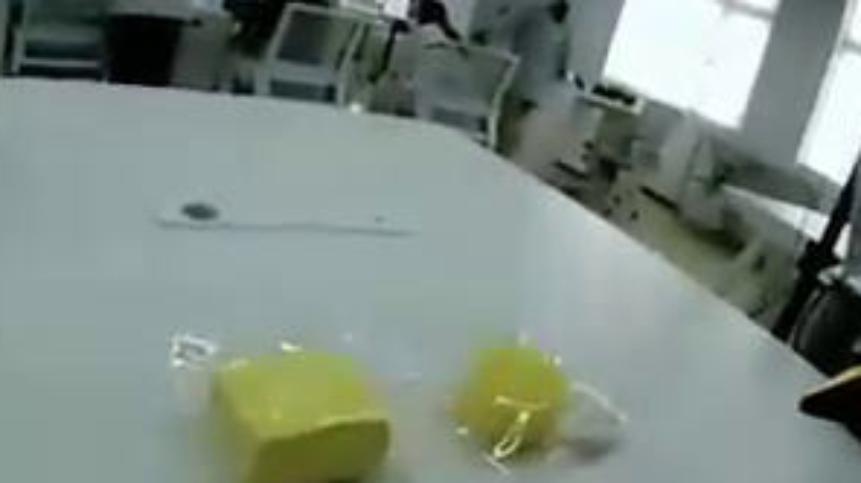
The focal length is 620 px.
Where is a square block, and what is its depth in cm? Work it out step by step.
Location: (301, 420)
Endpoints: (219, 438), (385, 405)
Apparent size = sqrt((385 - 219)**2 + (438 - 405)**2) = 169 px
Real size ~ 9.3 cm
Depth = focal length * real size / apparent size = 620 * 9.3 / 169 = 34.1 cm
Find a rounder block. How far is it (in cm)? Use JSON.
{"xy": [510, 397], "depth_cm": 39.2}
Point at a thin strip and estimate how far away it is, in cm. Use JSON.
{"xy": [289, 228], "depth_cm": 63.2}
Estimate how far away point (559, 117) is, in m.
4.348
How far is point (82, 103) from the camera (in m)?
0.871
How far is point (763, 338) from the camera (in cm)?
72.5
